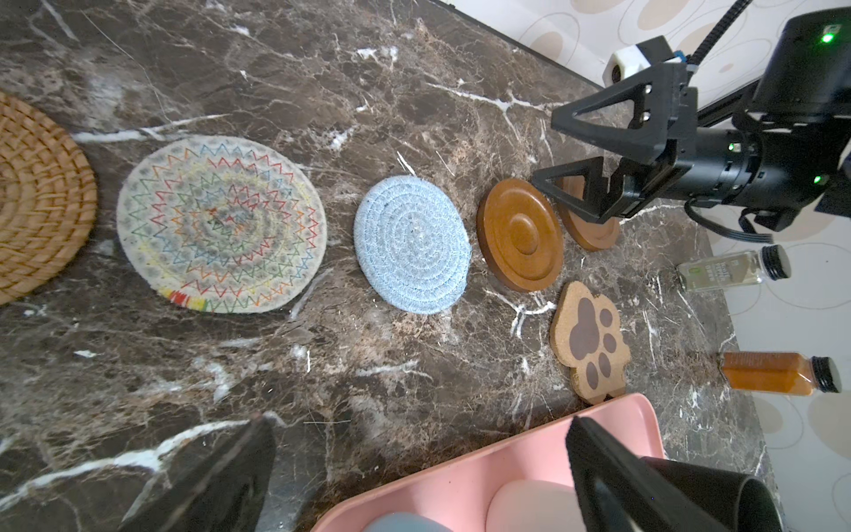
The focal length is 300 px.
Under 0.64 metres from my fingertips to the paw located at (x=590, y=340)? Answer: Yep
